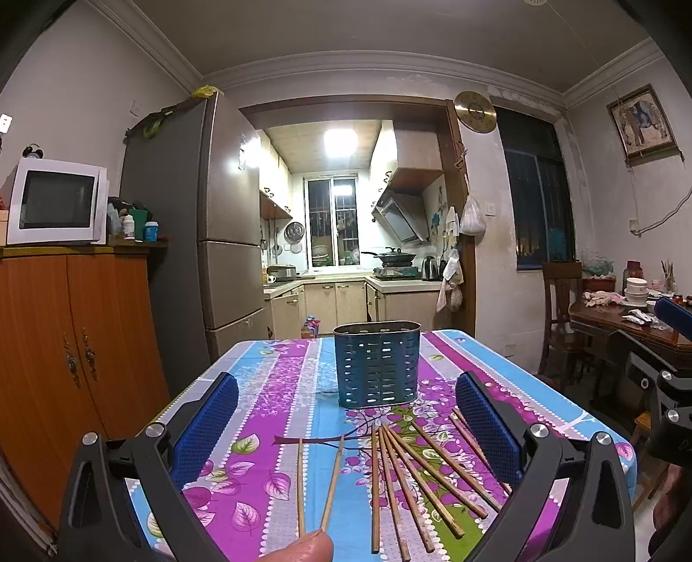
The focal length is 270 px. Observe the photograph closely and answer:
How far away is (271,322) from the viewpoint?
6.194 ft

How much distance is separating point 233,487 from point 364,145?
3211 millimetres

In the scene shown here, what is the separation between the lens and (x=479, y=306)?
1.603m

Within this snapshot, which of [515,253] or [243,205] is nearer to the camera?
[243,205]

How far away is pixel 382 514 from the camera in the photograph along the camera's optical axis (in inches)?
7.89

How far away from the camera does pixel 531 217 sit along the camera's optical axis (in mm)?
1657

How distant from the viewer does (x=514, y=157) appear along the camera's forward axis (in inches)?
63.98

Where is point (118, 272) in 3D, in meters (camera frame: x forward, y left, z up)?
(0.682, 0.783, 0.043)

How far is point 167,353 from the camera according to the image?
3.156 feet

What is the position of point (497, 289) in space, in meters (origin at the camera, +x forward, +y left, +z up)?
(1.602, -1.014, -0.048)

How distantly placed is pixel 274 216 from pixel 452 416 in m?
3.365

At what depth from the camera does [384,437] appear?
1.124 feet

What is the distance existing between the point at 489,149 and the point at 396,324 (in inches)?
68.11

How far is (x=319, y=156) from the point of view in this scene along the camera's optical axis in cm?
312.0

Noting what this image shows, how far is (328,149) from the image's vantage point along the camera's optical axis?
9.594ft

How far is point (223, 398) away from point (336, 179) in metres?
4.021

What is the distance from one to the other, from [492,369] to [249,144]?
1463 millimetres

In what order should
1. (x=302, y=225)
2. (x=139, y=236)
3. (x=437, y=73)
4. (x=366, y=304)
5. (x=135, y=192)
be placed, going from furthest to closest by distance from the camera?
(x=302, y=225) → (x=366, y=304) → (x=437, y=73) → (x=135, y=192) → (x=139, y=236)

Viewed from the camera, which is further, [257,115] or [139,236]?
[257,115]

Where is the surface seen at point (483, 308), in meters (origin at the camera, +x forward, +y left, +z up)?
(1.605, -0.909, -0.173)

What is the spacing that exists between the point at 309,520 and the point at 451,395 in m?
0.348

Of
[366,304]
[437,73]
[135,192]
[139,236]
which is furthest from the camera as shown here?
[366,304]

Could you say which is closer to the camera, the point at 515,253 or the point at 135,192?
the point at 135,192
